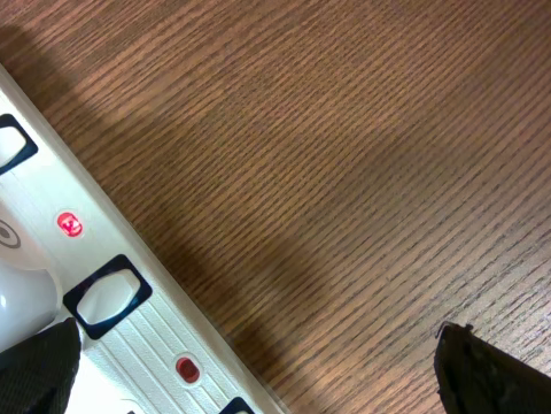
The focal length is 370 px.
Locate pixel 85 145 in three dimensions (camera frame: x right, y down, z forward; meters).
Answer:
(-0.065, -0.021, 0.124)

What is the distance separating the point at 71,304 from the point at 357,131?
10.4cm

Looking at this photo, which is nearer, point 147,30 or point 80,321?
point 80,321

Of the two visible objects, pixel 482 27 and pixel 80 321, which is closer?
pixel 80 321

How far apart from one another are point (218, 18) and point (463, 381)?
12.8 cm

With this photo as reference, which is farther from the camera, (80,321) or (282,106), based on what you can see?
(282,106)

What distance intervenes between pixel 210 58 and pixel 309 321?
9.6 cm

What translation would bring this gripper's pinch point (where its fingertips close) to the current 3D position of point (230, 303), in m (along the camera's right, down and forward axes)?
(-0.011, -0.002, 0.031)

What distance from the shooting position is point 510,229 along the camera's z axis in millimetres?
132

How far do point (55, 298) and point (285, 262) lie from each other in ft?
0.23

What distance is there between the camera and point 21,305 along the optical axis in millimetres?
76

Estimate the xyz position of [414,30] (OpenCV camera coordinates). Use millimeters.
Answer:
(49, -62, 132)

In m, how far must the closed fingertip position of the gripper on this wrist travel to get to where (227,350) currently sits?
0.03

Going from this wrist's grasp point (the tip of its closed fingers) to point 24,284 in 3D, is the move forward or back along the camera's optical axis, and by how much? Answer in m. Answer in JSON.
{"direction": "back", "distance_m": 0.018}

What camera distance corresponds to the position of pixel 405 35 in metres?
0.13

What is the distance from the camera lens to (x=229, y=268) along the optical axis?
12.6 centimetres

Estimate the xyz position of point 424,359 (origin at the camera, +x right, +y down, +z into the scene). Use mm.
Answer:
(51, 52, 129)

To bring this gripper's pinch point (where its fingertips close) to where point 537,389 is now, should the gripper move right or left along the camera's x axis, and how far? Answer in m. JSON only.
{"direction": "right", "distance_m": 0.049}

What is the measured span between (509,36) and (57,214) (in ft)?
0.53

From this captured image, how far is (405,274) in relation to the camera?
0.13m

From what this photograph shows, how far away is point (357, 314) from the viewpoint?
0.421 feet

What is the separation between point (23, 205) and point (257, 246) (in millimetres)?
71

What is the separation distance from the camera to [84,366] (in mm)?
99

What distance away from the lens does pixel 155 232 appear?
0.12 m

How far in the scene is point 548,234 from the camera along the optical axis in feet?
0.44
